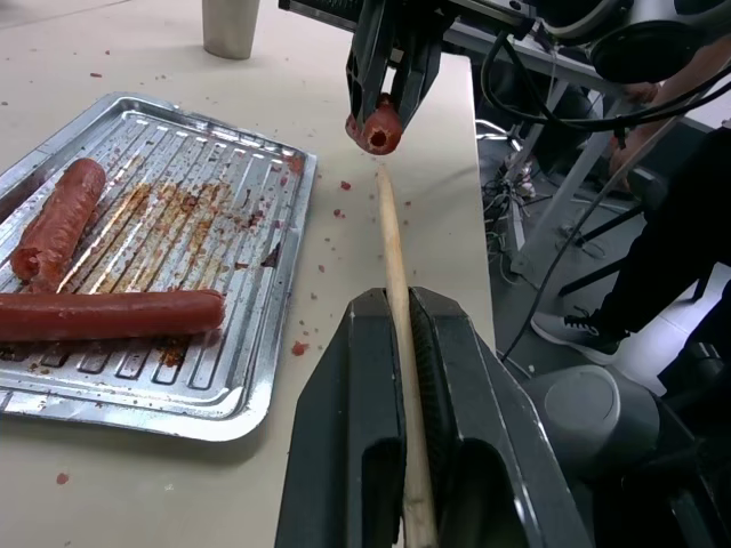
Measured from the camera, the surface at <280, 408> is 16.7 cm away.
The distance separating the surface at <281, 166> and the wooden skewer located at <391, 250> is roughly 20.2 cm.
In this image, the depth of the wooden skewer located at <391, 250> is roughly 12.0 cm.
The z-distance from the camera to the surface at <303, 340> is 19.6 cm.
Between the surface at <581, 337> and the surface at <216, 285>, the nearer to the camera turns out to be the surface at <216, 285>.
The distance between the lens and the surface at <329, 258> is 24.3 cm.
The depth of the surface at <281, 166> is 30.1 cm.
